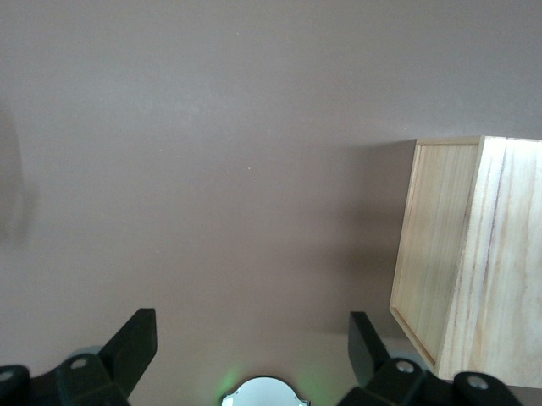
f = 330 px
range to the box near (466, 253): 432 mm
point (419, 116) range from camera: 607 mm
point (364, 348) depth (from camera): 125 mm
distance from camera to point (290, 310): 681 mm
3D dist the box near (466, 253) to point (370, 284): 260 mm
point (456, 280) distance from lens: 442 mm
distance from camera to point (249, 191): 639 mm
